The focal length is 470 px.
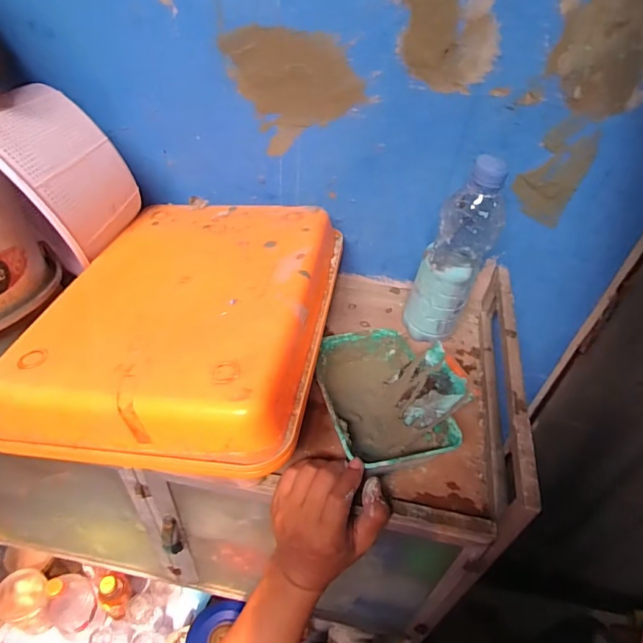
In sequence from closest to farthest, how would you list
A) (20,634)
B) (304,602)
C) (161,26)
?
(304,602)
(161,26)
(20,634)

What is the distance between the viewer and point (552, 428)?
3.045ft

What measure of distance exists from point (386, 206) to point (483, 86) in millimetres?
163

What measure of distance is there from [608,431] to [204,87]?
2.702 feet

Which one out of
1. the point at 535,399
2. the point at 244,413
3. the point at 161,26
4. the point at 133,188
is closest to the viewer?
the point at 244,413

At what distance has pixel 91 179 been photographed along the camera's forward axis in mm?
477

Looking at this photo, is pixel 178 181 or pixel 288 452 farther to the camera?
pixel 178 181

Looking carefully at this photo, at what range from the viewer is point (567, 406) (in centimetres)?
86.7

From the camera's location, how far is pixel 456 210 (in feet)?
1.529

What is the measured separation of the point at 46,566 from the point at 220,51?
1.088m

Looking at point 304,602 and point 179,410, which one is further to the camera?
point 304,602

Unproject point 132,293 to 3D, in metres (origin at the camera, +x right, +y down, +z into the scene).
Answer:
(-0.183, -0.027, 0.452)

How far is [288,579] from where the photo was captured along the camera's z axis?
0.428m

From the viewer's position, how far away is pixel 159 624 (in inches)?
39.32

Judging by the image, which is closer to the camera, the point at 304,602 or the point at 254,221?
the point at 304,602

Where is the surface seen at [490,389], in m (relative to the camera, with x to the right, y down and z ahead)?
(0.192, 0.078, 0.536)

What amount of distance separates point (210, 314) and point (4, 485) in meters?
0.380

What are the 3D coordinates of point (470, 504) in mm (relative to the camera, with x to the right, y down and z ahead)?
(142, 174, 446)

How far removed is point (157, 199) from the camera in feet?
2.022

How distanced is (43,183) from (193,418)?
27.8cm

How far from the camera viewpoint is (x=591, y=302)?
61.8 centimetres

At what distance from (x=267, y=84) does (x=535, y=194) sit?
1.038ft

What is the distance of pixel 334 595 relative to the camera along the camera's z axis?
61.3 centimetres
